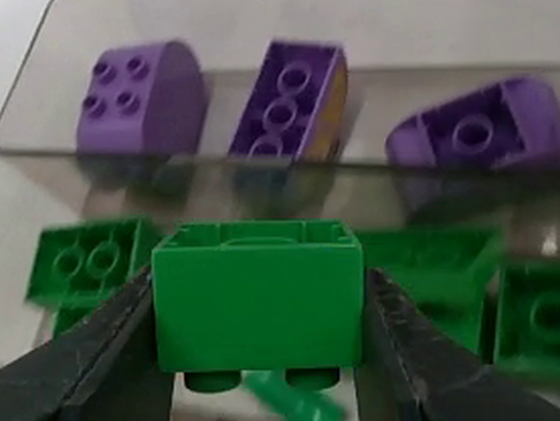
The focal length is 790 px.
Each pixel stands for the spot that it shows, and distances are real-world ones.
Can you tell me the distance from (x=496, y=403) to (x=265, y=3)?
0.994 ft

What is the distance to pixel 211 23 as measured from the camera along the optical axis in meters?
0.37

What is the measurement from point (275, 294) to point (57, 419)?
44 millimetres

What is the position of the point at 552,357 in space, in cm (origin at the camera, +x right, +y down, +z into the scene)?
(7.8, 4.2, 22.5)

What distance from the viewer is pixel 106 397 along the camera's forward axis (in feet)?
0.31

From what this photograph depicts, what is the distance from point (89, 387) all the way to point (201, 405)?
198 mm

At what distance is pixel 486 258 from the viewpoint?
0.753 feet

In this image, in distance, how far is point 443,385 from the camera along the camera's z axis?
8.8 cm

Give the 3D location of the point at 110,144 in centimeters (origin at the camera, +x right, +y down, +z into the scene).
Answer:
(-6.6, -2.6, 30.8)

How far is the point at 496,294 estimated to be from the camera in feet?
0.78

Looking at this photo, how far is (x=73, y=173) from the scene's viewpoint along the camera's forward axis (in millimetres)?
293

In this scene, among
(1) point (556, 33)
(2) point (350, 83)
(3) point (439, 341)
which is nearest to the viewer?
(3) point (439, 341)

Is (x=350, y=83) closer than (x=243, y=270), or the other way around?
(x=243, y=270)

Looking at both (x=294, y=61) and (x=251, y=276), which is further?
(x=294, y=61)

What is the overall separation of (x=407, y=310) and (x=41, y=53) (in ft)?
0.80

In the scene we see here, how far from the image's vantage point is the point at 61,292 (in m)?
0.30

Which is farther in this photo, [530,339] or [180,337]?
[530,339]

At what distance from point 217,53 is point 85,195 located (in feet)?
0.31

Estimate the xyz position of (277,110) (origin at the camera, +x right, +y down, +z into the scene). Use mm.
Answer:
(-1, -38, 301)

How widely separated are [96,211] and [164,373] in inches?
8.02

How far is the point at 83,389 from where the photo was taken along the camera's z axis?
8.9 centimetres

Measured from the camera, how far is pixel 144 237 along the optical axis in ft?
0.97

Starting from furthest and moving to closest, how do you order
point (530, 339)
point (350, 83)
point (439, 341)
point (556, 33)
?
point (350, 83)
point (556, 33)
point (530, 339)
point (439, 341)
